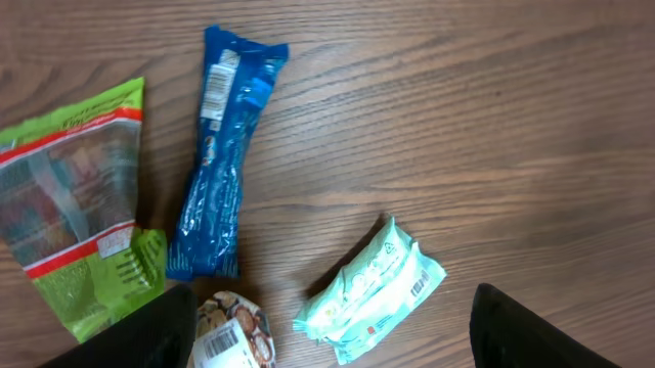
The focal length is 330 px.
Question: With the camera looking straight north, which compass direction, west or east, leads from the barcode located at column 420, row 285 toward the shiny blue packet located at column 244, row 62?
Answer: west

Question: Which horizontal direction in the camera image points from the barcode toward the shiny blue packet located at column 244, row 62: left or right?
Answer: left

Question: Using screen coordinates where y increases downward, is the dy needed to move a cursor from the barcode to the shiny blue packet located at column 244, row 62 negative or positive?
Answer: negative

